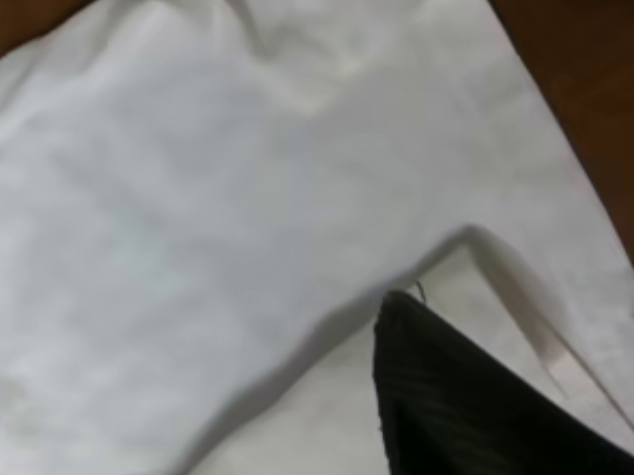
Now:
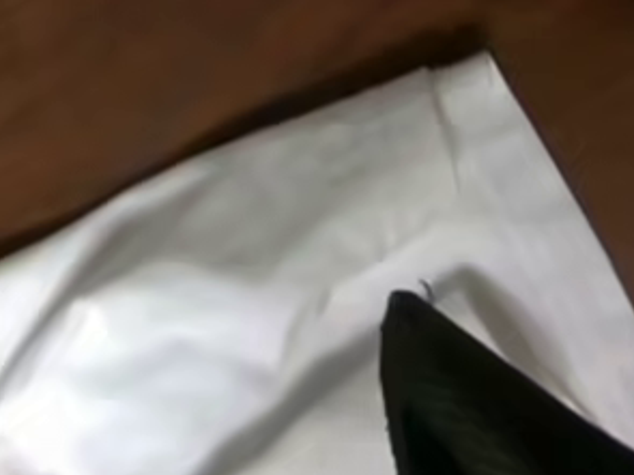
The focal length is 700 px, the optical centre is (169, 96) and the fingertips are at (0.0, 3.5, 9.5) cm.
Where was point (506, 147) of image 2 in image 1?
[511, 107]
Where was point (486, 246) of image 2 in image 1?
[488, 204]
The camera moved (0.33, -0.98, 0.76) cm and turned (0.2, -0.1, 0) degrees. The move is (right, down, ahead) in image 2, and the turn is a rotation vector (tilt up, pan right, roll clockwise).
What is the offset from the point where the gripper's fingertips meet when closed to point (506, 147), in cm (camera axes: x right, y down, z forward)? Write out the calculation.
In image 1: (511, 107)
Lens distortion: small
With the camera's turn undone = (511, 107) rotated by (-0.2, 0.1, 0) degrees = (513, 109)
Shift in y = 109 - 147 = -38 px
Pixels from centre = 109 - 96 = 13 px
Depth = (focal length * move down - pixels from centre * move ahead) / shift = (700 * (-0.98) - 13 * 0.76) / (-38) = (-686 - 9.88) / (-38) = -695.88 / (-38) = 18.3 cm
Right of the camera = (x - centre x) * depth / focal length = (506 - 169) * 18.3 / 700 = 8.8 cm
Down from the camera = (y - centre y) * depth / focal length = (147 - 96) * 18.3 / 700 = 1.3 cm
Offset = (right, down, depth) - fingertips = (8.8, 1.3, 18.3) - (0.0, 3.5, 9.5) = (8.8, -2.2, 8.8) cm
Between the fingers? no
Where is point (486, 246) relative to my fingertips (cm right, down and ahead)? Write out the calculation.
In image 1: (488, 204)
Lens distortion: small
With the camera's turn undone = (488, 204) rotated by (-0.2, 0.1, 0) degrees = (490, 207)
Shift in y = 207 - 246 = -39 px
Pixels from centre = 207 - 96 = 111 px
Depth = (focal length * move down - pixels from centre * move ahead) / shift = (700 * (-0.98) - 111 * 0.76) / (-39) = (-686 - 84.36) / (-39) = -770.36 / (-39) = 19.8 cm
Right of the camera = (x - centre x) * depth / focal length = (486 - 169) * 19.8 / 700 = 9.0 cm
Down from the camera = (y - centre y) * depth / focal length = (246 - 96) * 19.8 / 700 = 4.2 cm
Offset = (right, down, depth) - fingertips = (9.0, 4.2, 19.8) - (0.0, 3.5, 9.5) = (9.0, 0.7, 10.3) cm
Between the fingers? no
